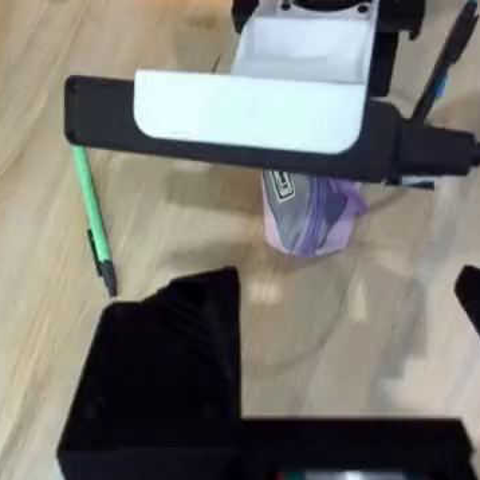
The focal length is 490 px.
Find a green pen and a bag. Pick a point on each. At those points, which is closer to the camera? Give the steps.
Green pen: at (97, 235), depth ≈ 43.2 cm
Bag: at (314, 205), depth ≈ 34.8 cm
Depths: 34.8 < 43.2
Closer: bag
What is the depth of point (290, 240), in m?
0.385
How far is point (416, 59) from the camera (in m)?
0.436
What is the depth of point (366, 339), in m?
0.416
